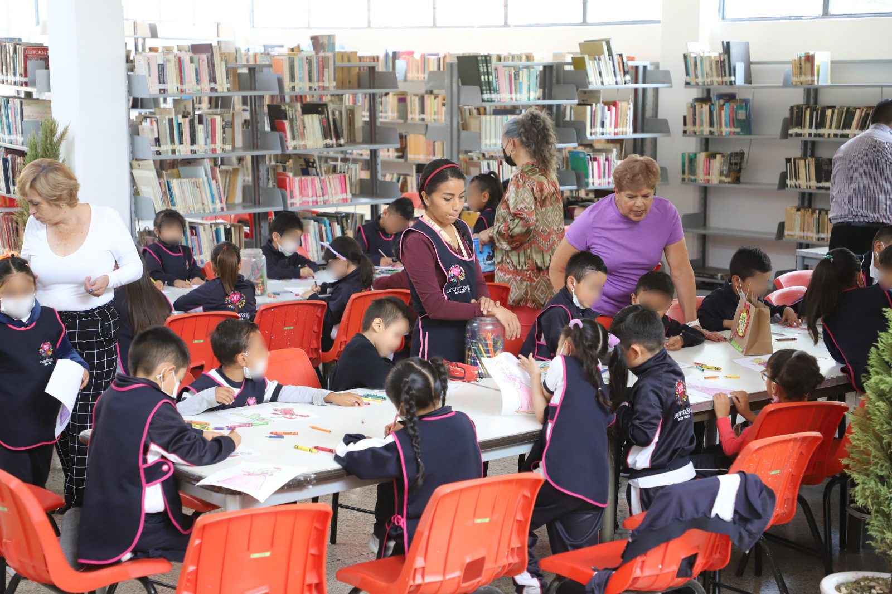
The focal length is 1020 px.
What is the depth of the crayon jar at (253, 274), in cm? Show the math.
Edges: (254, 247), (256, 295)
True size ≈ 25.8 cm
Size in the image = √((256 - 254)² + (295 - 247)²) = 48 px
Depth = focal length · true size / size in the image = 1020 · 25.8 / 48 = 548.2 cm
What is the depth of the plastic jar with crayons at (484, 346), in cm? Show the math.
Edges: (485, 316), (485, 373)
True size ≈ 19.5 cm
Size in the image = 373 - 316 = 57 px
Depth = focal length · true size / size in the image = 1020 · 19.5 / 57 = 348.9 cm
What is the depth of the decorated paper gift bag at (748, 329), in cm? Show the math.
Edges: (743, 296), (744, 355)
True size ≈ 23.1 cm
Size in the image = √((744 - 743)² + (355 - 296)²) = 59 px
Depth = focal length · true size / size in the image = 1020 · 23.1 / 59 = 399.4 cm
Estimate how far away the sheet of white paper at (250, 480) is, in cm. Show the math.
Edges: (196, 485), (304, 468)
True size ≈ 26.8 cm
Size in the image = √((304 - 196)² + (485 - 468)²) = 109 px
Depth = focal length · true size / size in the image = 1020 · 26.8 / 109 = 250.8 cm
